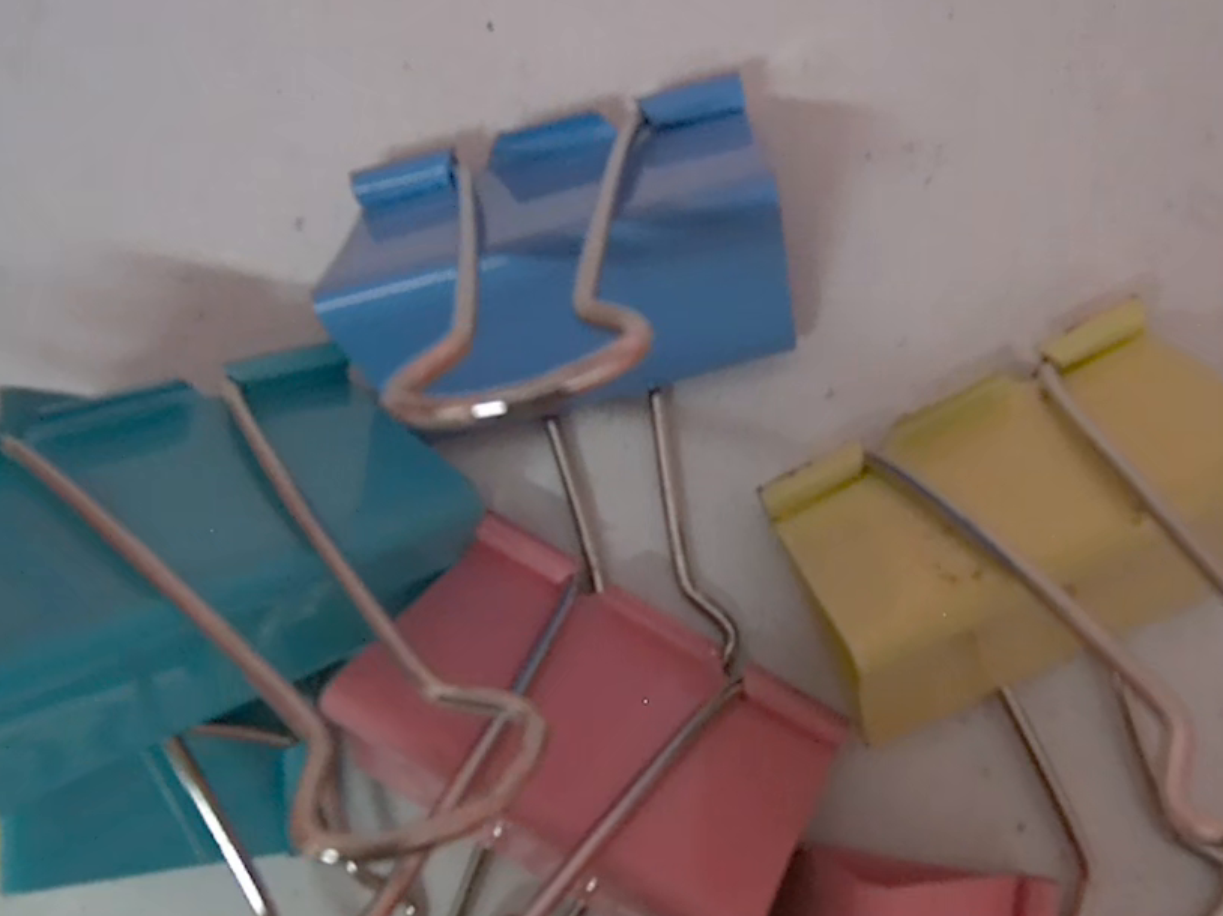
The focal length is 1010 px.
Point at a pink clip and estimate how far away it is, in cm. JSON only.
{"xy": [690, 870], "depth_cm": 10.8}
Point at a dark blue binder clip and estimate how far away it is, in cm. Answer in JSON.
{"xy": [630, 245], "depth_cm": 10.8}
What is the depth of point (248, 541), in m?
0.107
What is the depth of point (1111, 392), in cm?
11.5
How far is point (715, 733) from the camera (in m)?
0.113
